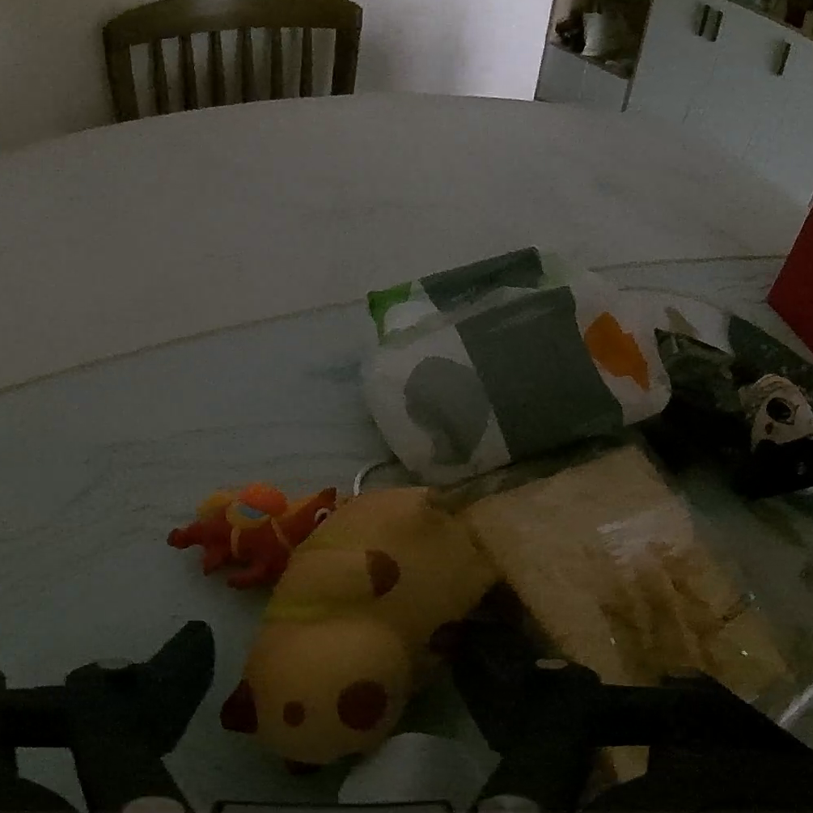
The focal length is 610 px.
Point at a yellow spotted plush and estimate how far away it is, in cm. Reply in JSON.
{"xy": [338, 645], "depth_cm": 13.0}
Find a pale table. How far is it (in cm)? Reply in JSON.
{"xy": [97, 291], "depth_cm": 27.4}
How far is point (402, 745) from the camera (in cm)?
13.7
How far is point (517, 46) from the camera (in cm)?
103.4
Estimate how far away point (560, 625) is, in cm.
15.6
